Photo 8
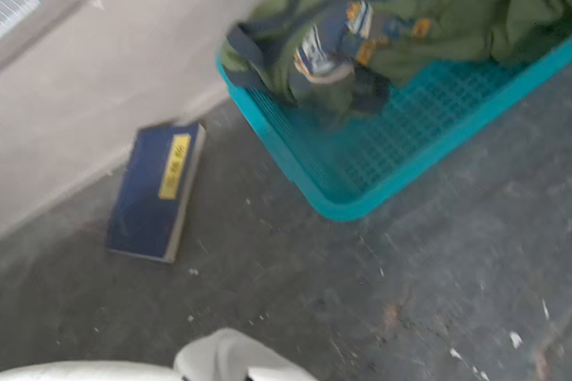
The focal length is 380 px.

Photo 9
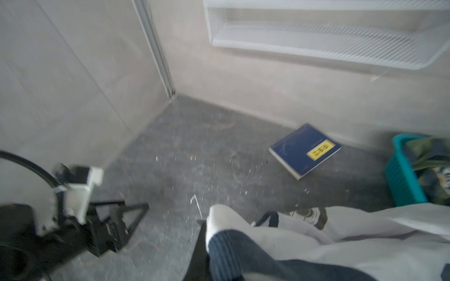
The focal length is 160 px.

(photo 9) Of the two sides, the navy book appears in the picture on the right.
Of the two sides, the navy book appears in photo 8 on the left.
